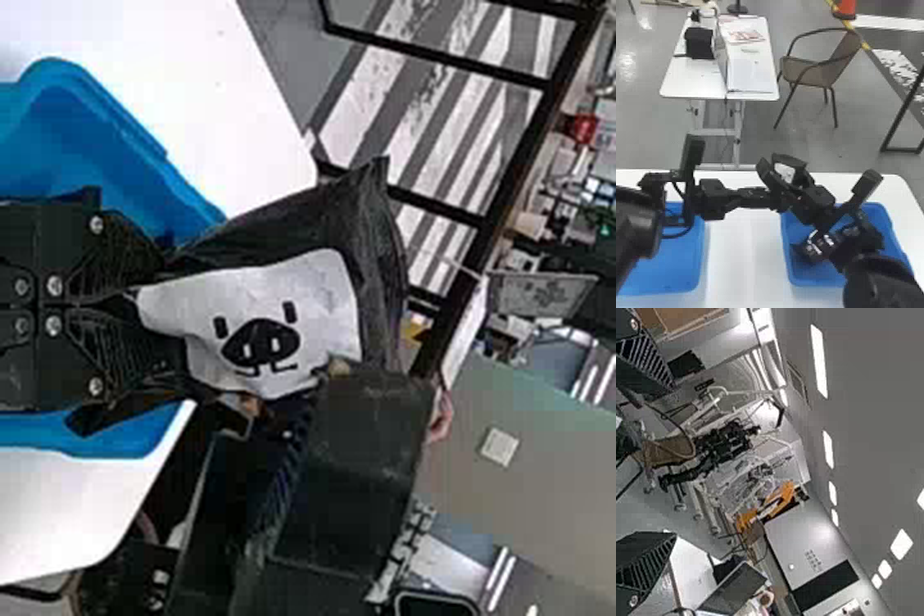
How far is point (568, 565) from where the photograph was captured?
2094 millimetres

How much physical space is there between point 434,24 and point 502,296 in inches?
86.97

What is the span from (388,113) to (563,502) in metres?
2.036

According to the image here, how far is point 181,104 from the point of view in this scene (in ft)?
1.683

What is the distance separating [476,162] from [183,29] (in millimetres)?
4936

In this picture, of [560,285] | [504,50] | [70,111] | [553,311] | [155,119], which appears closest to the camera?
[70,111]

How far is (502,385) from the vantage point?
7.897 feet

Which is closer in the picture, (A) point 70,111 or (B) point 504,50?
(A) point 70,111

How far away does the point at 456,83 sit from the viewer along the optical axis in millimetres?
3637

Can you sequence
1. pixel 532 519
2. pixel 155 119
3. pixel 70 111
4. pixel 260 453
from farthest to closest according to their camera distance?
1. pixel 532 519
2. pixel 155 119
3. pixel 70 111
4. pixel 260 453

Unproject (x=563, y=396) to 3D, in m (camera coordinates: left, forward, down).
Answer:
(-1.096, 2.316, 0.381)

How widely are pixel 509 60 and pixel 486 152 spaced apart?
0.880 metres

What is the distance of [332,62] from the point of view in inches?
87.24

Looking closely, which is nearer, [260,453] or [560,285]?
[260,453]

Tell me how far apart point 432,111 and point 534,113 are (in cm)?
222.6

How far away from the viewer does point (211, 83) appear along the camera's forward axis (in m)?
0.537

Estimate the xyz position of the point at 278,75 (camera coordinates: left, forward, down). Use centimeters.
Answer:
(10.0, 193.9, -81.2)

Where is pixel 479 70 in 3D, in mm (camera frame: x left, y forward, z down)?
(-579, 1839, -805)

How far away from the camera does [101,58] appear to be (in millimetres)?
425

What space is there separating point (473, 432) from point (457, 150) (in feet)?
8.840

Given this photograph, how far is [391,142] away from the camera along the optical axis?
121.30 inches

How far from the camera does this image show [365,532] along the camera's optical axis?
0.115 meters

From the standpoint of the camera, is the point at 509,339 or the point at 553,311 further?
the point at 509,339
